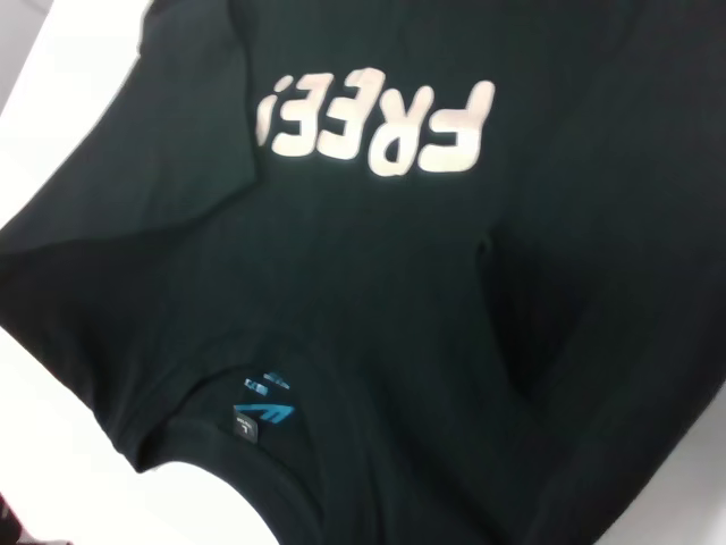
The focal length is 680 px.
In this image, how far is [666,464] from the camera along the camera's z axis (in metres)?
0.23

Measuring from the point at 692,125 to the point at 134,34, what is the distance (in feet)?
1.63

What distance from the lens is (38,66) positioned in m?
0.72

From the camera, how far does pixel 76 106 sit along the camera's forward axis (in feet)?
2.08

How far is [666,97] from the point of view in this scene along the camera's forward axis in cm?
27.8

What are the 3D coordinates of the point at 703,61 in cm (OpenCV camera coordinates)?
(13.2, -8.4, 27.3)

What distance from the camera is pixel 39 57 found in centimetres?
72.8

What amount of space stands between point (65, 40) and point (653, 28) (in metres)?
0.60

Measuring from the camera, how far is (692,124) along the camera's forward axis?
268mm

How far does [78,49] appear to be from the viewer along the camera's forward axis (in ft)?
2.19

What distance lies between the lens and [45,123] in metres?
0.67

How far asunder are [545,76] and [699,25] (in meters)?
0.06

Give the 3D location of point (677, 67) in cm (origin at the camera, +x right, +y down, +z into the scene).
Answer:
(12.4, -8.3, 27.9)

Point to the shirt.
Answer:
(454, 319)
